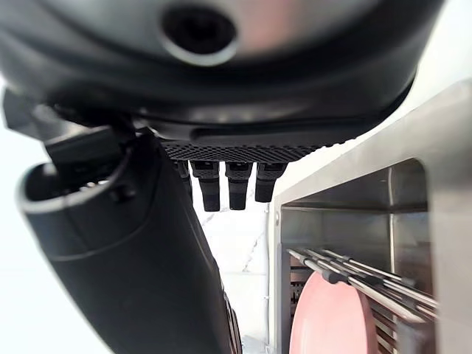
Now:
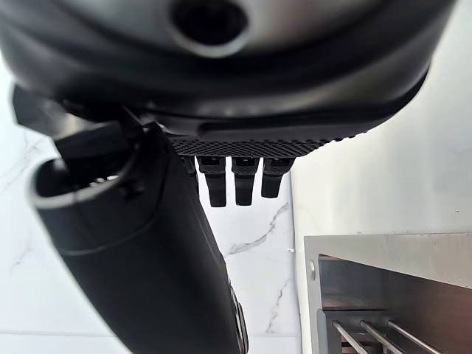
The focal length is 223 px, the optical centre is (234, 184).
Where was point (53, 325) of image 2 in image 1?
hidden
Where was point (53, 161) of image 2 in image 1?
on the gripper
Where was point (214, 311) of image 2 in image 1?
on the gripper
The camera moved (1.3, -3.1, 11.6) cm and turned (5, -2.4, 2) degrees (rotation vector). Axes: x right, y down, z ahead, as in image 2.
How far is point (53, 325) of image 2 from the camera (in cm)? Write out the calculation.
In image 1: hidden, so can't triangulate
Depth by eye ~ 43.6 cm
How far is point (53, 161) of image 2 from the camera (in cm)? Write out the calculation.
In image 1: it moves with the camera, so can't triangulate
Depth by eye ~ 5.2 cm
